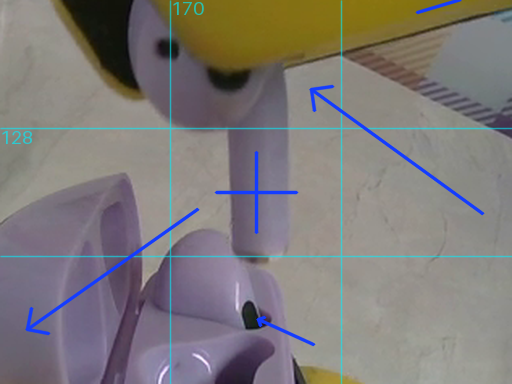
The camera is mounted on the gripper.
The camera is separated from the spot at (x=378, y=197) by 482 millimeters.
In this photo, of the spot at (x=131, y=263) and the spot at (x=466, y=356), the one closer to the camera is the spot at (x=131, y=263).
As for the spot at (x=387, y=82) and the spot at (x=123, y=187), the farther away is the spot at (x=387, y=82).
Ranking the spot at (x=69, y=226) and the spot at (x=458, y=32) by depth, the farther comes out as the spot at (x=458, y=32).
